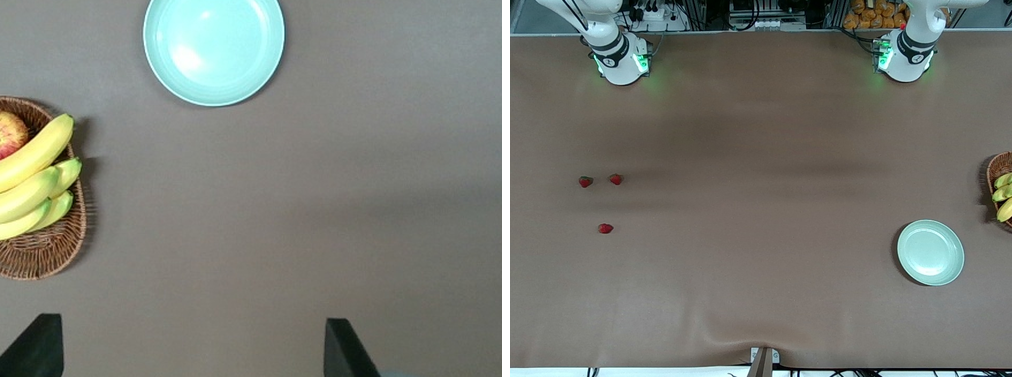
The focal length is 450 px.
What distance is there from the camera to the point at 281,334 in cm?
73.2

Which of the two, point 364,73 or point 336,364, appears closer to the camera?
point 336,364

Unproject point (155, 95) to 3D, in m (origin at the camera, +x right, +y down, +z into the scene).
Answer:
(-0.142, -0.139, 0.655)

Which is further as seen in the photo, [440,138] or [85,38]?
[440,138]

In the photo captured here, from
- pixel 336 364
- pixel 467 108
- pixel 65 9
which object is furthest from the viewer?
pixel 467 108

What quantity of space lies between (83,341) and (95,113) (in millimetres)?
374

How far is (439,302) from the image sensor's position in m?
0.729

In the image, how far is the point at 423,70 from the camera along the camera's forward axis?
662 millimetres

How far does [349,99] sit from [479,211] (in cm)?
26.6

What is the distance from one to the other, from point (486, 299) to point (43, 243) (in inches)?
27.77

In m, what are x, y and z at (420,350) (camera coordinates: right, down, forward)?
(0.273, 0.260, 0.743)

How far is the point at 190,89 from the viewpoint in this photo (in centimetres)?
64.3

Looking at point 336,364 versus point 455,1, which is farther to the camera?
point 455,1

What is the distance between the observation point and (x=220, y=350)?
0.734 metres

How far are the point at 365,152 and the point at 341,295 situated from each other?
0.750ft

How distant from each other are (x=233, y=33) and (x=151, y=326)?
478 millimetres

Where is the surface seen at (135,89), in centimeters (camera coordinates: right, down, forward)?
(-17.3, -14.8, 65.3)

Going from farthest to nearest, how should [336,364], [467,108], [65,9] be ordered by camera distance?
[467,108] > [65,9] > [336,364]

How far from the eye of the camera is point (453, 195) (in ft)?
2.289

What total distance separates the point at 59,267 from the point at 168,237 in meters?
0.172

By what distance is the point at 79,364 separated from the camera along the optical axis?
73.3 centimetres

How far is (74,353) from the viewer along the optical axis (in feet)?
2.391

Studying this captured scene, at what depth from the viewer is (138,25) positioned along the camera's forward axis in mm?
636
